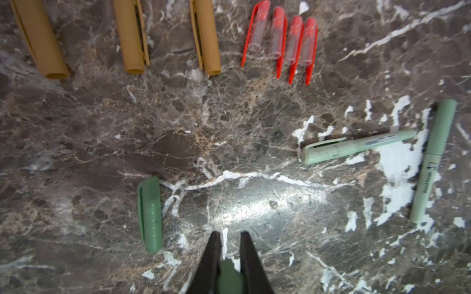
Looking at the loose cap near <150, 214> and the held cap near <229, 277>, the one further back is the loose cap.
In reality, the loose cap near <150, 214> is 1.9 cm wide.
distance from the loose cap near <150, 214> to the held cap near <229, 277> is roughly 8.9 cm
